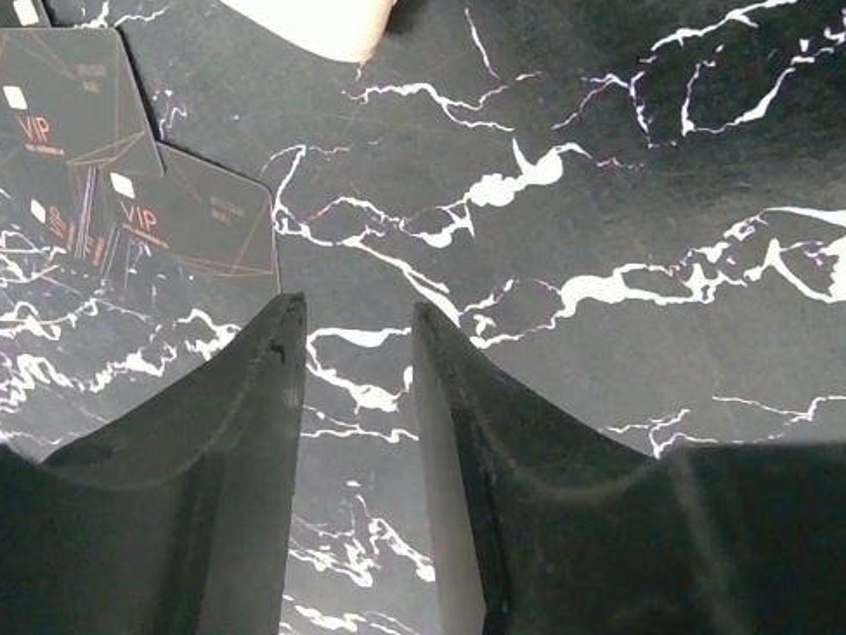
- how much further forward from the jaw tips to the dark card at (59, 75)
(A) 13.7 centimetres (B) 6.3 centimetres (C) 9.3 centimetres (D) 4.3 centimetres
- (A) 13.7 centimetres
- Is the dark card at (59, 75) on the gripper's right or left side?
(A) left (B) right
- (A) left
